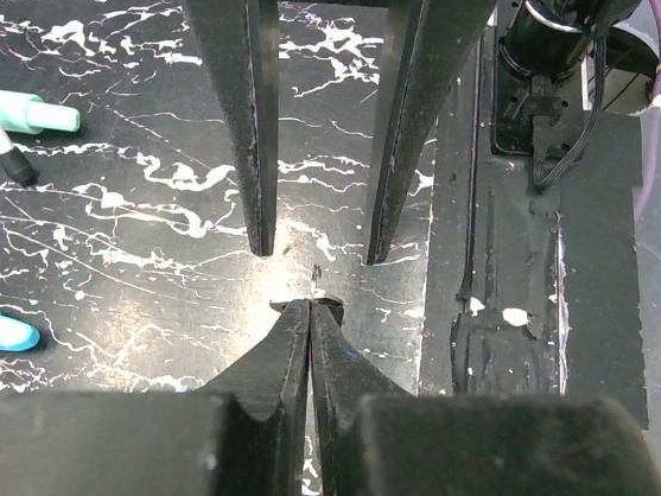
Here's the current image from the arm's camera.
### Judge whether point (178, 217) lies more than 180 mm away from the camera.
Yes.

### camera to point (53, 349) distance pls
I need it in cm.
33.1 cm from the camera.

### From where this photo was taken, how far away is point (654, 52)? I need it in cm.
I'd estimate 40.6 cm.

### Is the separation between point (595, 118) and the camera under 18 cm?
No.

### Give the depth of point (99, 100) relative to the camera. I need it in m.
That's 0.403 m.

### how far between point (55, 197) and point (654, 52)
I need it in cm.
52.0 cm or so.

